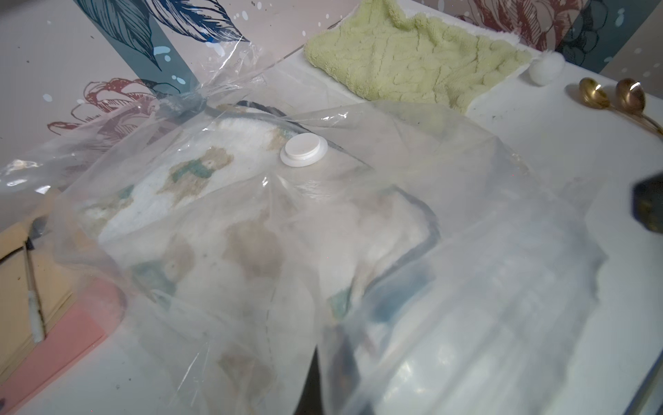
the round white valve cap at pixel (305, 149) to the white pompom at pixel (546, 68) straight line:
43.6 cm
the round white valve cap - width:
5.0 cm
